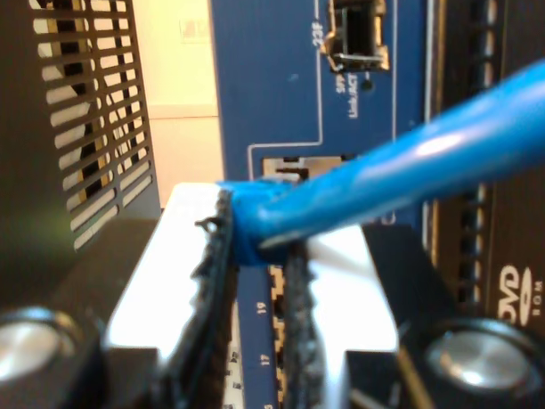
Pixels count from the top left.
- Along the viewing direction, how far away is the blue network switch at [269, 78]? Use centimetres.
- Approximately 11.9 centimetres.
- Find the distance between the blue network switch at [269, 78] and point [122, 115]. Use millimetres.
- Around 375 millimetres, point to point.
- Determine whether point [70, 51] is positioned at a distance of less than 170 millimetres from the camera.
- no
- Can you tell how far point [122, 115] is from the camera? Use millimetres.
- 469 millimetres from the camera.
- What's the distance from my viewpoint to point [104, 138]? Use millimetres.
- Somewhere near 432 millimetres.
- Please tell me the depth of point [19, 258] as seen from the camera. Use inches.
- The depth is 12.5 inches.
